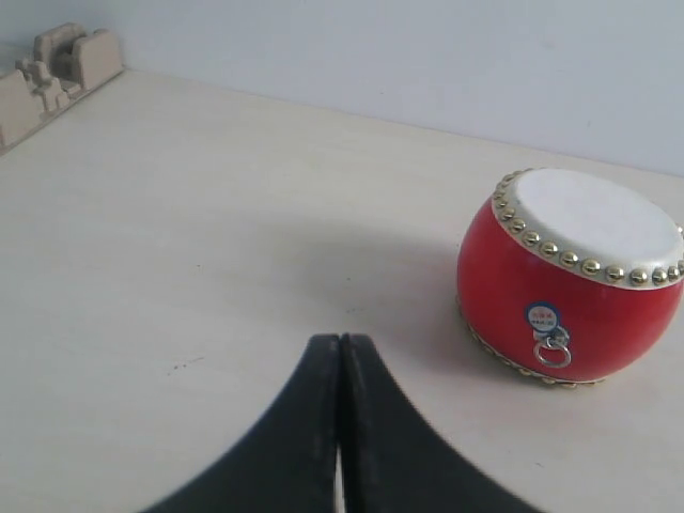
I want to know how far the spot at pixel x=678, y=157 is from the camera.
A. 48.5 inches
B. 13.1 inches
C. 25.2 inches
C
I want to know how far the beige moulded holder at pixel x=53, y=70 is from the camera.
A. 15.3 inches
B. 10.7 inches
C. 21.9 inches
C
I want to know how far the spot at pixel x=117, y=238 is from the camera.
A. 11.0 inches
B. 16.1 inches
B
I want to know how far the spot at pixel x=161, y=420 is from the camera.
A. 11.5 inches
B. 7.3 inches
A
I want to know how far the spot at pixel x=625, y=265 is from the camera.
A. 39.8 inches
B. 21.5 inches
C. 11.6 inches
C
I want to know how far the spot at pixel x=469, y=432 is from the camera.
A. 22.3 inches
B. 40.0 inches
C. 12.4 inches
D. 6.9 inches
C
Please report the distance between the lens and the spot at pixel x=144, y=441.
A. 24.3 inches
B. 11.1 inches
B
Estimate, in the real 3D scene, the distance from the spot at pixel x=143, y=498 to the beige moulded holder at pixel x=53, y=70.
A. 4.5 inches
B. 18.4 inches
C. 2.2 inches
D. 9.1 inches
B
